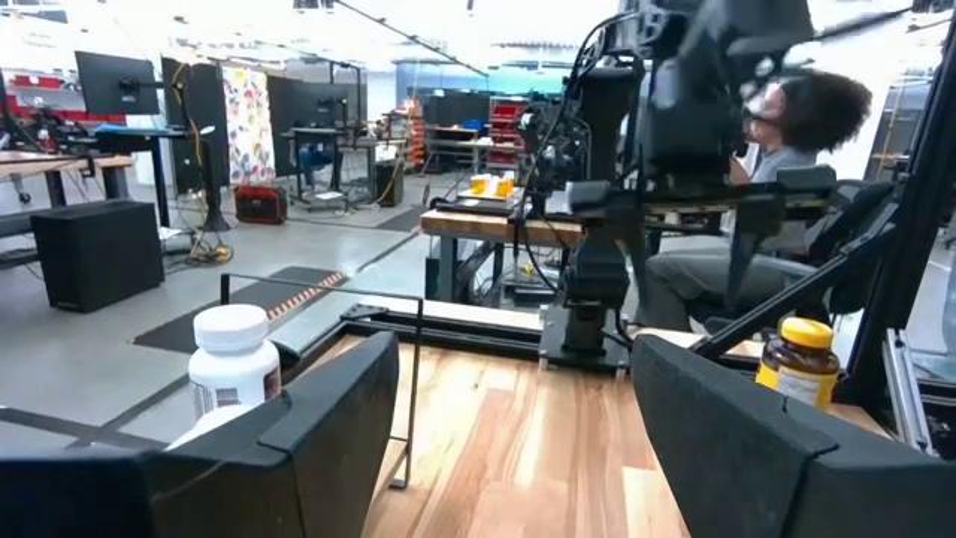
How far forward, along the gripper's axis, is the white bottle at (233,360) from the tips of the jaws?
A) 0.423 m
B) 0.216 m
B) 0.216 m
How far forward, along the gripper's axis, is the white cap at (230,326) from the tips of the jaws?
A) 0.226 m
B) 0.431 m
A) 0.226 m
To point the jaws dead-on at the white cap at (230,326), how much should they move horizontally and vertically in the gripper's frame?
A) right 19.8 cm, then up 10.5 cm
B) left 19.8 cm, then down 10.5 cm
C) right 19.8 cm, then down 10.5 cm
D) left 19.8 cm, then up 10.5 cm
B) left 19.8 cm, then down 10.5 cm
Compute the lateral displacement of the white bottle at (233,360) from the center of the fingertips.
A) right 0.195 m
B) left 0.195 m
B) left 0.195 m
